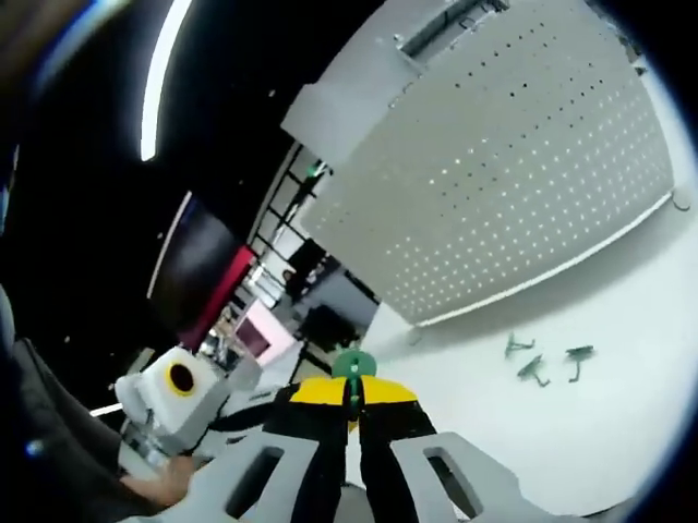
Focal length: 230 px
Depth reading at point 450,413?
29cm
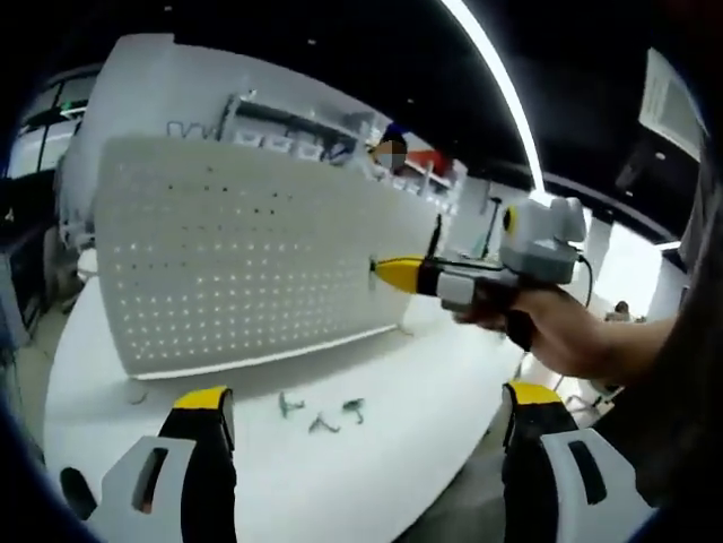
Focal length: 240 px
Depth reading at point 381,455?
29cm
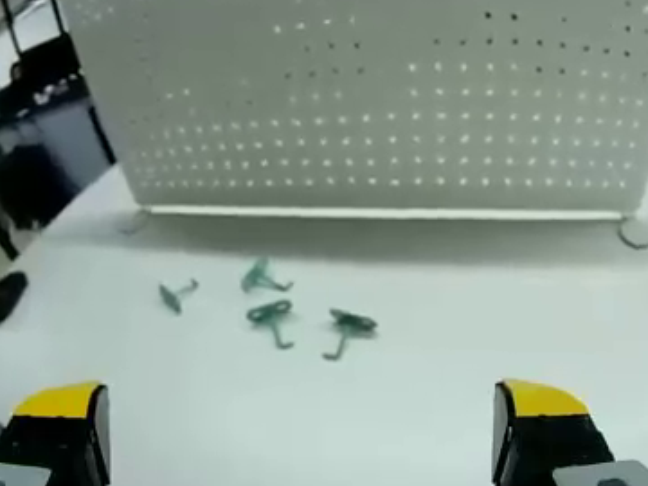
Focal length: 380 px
Depth reading at point 202,166?
47cm
